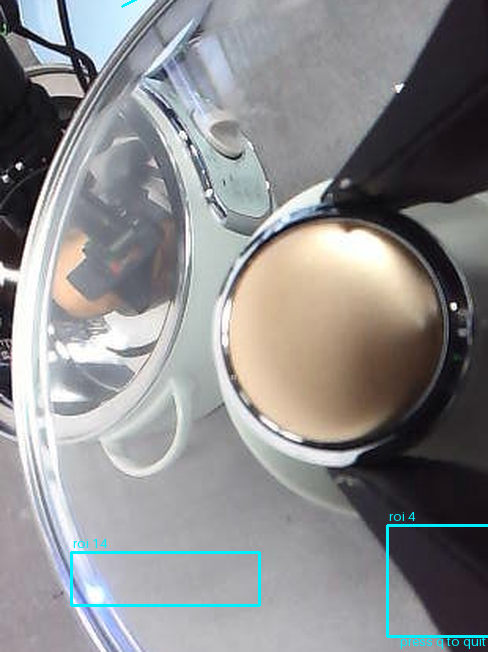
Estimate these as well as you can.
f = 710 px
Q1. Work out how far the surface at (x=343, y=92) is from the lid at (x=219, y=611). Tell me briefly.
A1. Somewhere around 37.4 cm.

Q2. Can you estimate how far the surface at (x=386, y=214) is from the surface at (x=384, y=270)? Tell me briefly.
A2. Somewhere around 1.0 cm.

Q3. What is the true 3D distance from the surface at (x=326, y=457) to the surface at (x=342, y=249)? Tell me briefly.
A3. I get 3.4 cm.

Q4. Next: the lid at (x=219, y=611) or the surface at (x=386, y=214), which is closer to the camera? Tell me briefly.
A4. The surface at (x=386, y=214).

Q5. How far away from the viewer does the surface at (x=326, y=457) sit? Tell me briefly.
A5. Estimated at 11.7 cm.

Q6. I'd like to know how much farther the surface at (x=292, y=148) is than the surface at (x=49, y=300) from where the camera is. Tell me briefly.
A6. About 28.4 cm further away.

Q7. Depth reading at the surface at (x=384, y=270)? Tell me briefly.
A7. 10.8 cm, roughly.

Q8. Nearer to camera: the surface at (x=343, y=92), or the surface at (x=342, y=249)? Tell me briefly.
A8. That's the surface at (x=342, y=249).

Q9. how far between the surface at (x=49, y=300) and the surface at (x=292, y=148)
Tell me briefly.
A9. It comes to 32.0 cm.

